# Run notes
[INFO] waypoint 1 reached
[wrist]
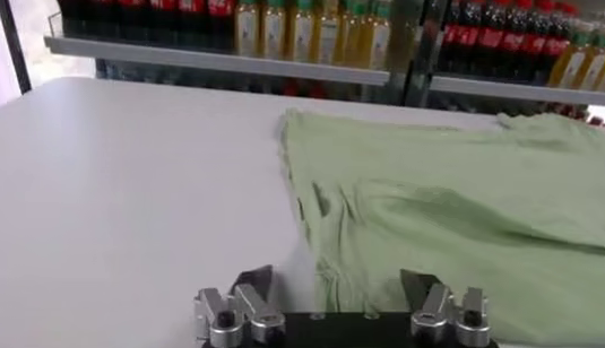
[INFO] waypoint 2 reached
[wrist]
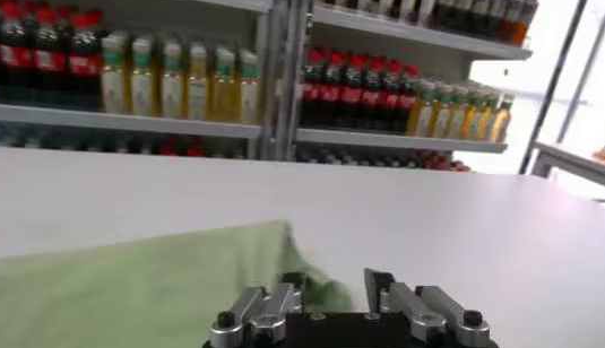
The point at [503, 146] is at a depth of 1441 millimetres.
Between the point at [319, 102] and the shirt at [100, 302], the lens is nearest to the shirt at [100, 302].
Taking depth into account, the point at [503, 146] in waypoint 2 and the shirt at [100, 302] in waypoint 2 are 1514 millimetres apart.
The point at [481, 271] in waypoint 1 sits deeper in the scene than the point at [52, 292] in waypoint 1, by 57 millimetres.
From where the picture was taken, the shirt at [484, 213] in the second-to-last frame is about 295 millimetres away.
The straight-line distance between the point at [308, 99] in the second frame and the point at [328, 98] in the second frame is 69 millimetres.
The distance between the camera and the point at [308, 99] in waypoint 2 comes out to 1168 millimetres.
